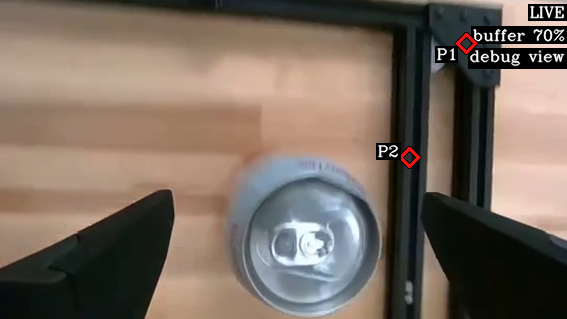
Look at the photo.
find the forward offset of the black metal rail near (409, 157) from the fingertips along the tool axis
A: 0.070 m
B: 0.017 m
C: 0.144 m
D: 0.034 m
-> C
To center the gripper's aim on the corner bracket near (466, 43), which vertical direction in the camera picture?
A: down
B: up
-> B
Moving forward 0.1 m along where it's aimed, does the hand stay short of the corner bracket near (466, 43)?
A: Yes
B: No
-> A
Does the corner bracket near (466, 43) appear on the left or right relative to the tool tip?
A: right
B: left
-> A
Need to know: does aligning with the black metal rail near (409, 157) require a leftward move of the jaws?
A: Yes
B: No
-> B
